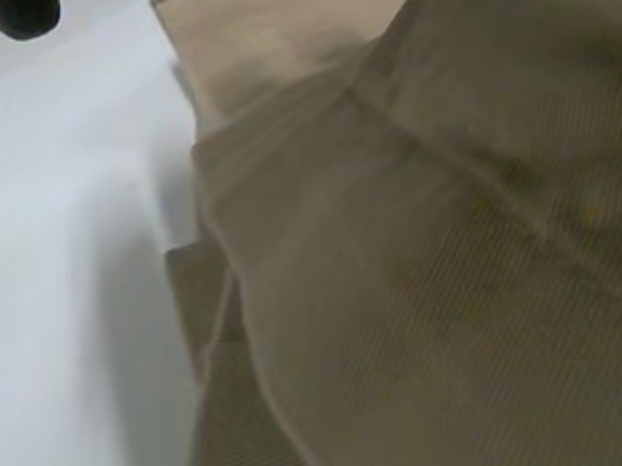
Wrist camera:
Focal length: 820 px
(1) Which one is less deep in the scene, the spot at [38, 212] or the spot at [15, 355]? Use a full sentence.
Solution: Checking the spot at [38, 212] against the spot at [15, 355], the one with less depth is the spot at [15, 355].
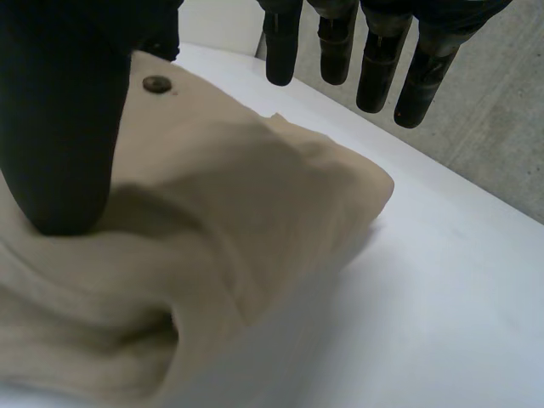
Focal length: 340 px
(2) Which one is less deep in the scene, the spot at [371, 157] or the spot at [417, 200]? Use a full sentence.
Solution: Checking the spot at [371, 157] against the spot at [417, 200], the one with less depth is the spot at [417, 200].
